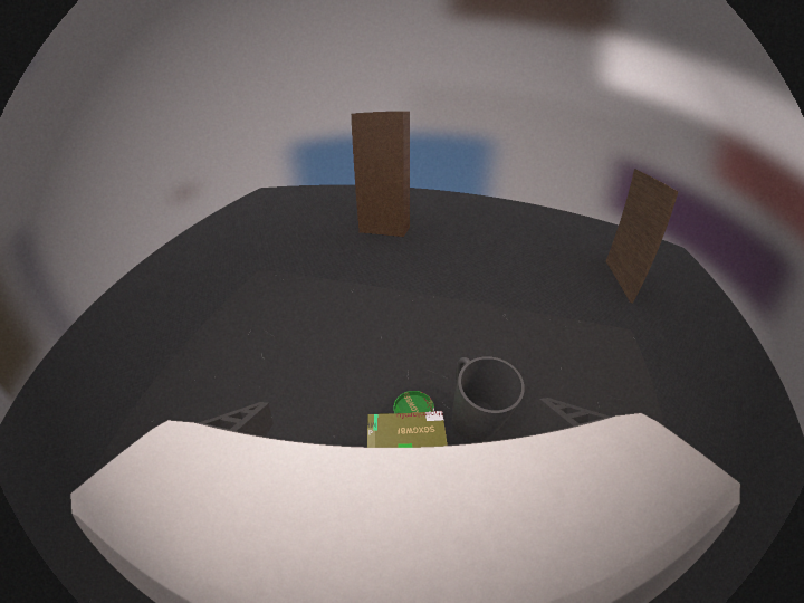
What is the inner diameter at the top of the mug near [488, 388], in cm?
roughly 8.6 cm

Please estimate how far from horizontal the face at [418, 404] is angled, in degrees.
roughly 0°

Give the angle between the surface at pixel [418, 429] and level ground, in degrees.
roughly 0°

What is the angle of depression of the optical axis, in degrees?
roughly 39°

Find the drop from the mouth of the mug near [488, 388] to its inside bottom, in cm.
roughly 10.6 cm

